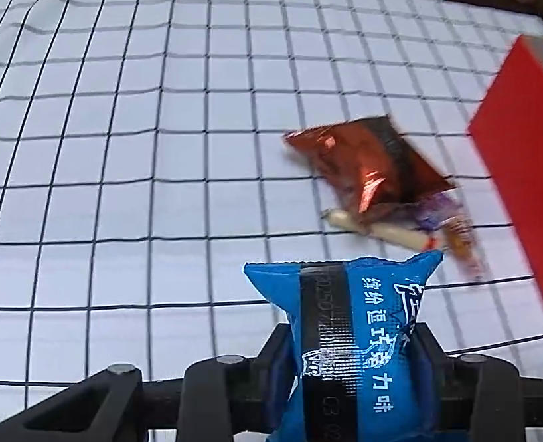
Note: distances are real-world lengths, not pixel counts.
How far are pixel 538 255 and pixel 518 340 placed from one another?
0.066 meters

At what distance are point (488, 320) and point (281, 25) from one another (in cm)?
33.3

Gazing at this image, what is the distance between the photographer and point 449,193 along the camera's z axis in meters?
0.363

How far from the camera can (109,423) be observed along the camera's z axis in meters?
0.080

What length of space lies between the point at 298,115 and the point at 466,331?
0.212 meters

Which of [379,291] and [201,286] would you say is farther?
[201,286]

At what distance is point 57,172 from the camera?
13.28 inches

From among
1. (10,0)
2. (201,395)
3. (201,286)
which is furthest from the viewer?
(10,0)

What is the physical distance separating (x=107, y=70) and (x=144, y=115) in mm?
70

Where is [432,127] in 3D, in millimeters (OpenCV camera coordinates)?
(136, -81, 404)

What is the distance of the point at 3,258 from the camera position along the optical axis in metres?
0.294

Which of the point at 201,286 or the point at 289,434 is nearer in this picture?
the point at 289,434

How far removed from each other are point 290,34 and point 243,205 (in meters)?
0.207

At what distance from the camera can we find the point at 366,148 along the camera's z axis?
30.7 cm

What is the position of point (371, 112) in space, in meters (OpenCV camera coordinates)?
(0.083, -0.091, 0.406)

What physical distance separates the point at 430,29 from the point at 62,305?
0.451 metres

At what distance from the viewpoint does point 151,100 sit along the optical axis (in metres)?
0.385

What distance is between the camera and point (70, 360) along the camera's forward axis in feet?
0.867

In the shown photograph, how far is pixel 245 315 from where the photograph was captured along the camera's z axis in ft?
0.959

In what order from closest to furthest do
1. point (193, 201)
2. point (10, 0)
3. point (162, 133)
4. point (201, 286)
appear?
point (201, 286), point (193, 201), point (162, 133), point (10, 0)

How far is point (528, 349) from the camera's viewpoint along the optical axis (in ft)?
0.958

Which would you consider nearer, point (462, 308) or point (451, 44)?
point (462, 308)

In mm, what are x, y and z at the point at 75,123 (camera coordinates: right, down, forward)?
(-156, -74, 365)
